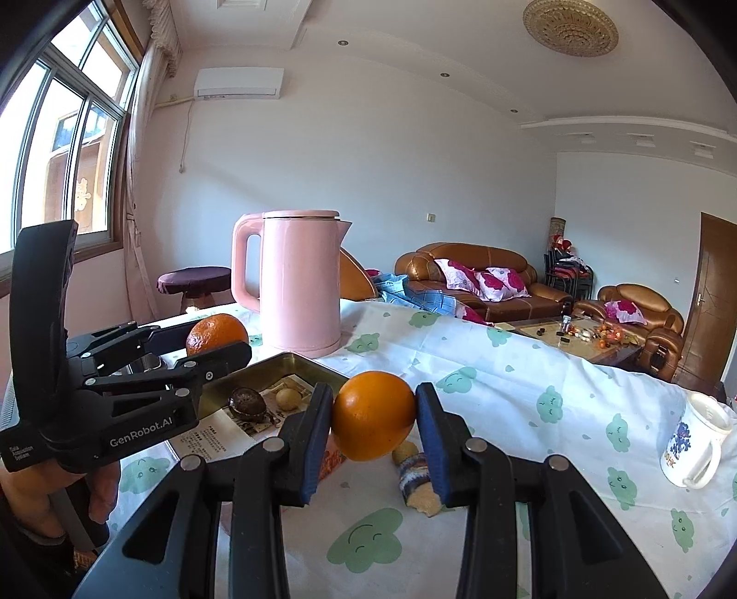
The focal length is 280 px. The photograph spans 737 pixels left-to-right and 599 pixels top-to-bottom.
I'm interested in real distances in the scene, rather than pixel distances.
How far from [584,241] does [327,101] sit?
156.16 inches

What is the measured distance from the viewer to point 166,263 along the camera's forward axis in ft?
6.491

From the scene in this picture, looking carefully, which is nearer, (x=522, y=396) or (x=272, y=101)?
(x=522, y=396)

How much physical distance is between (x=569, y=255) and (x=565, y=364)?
4026mm

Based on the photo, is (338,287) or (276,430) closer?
(276,430)

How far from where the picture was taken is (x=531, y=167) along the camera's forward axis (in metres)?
3.284

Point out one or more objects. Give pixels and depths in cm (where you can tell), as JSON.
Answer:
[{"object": "mug", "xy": [696, 442]}, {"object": "metal tray", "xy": [276, 368], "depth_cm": 34.7}, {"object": "pink kettle", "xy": [299, 286], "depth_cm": 41.4}]

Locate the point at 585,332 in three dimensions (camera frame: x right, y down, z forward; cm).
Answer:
(149.7, 10.5, 156.7)

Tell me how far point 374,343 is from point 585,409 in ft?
1.192

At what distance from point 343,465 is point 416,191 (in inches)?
115.72

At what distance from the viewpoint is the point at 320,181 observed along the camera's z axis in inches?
92.29

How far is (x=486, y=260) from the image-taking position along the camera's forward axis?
300.0 cm

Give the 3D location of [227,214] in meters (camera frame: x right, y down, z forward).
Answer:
(-1.245, -0.893, 2.101)

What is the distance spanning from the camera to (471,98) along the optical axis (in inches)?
102.35

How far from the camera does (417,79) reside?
2.296m

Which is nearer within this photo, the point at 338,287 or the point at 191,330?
the point at 191,330

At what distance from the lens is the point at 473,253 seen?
2.956 m

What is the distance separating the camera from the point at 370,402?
105 mm
